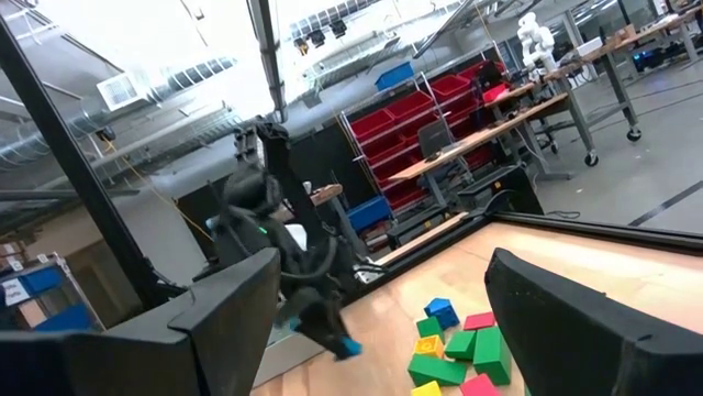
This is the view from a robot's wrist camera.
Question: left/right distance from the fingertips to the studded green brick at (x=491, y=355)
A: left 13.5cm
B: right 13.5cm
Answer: B

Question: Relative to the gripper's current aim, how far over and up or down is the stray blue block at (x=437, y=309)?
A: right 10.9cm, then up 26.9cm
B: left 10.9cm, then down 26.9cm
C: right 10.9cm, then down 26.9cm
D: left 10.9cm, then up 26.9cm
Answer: C

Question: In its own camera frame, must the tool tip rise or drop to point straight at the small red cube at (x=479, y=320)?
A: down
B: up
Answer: A

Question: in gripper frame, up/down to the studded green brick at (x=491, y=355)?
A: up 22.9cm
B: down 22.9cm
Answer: B

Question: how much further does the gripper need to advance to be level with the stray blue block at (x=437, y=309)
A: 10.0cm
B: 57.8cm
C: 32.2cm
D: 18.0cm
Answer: C

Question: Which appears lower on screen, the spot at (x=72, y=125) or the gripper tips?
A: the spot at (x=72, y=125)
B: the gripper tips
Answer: B

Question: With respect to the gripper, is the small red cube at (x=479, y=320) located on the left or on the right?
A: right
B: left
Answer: A

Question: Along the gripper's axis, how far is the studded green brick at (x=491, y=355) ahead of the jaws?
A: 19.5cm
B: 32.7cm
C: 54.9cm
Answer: A

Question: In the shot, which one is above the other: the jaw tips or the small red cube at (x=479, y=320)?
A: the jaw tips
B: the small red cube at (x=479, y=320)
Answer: A

